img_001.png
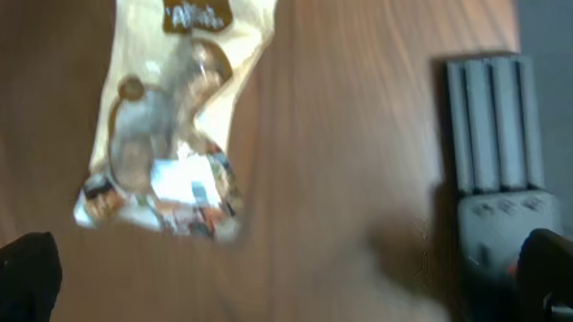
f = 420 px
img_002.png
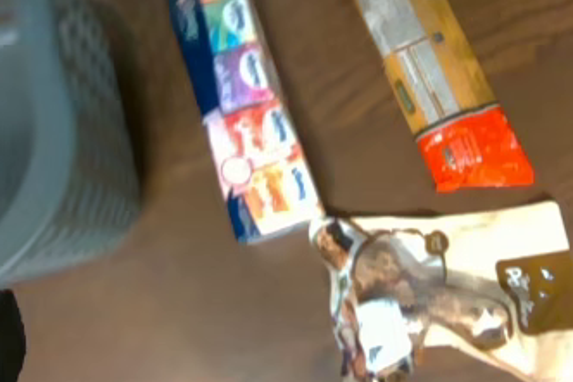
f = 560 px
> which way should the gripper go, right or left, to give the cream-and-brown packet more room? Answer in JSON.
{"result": "left"}
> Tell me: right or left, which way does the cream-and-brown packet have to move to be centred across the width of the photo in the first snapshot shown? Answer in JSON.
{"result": "right"}
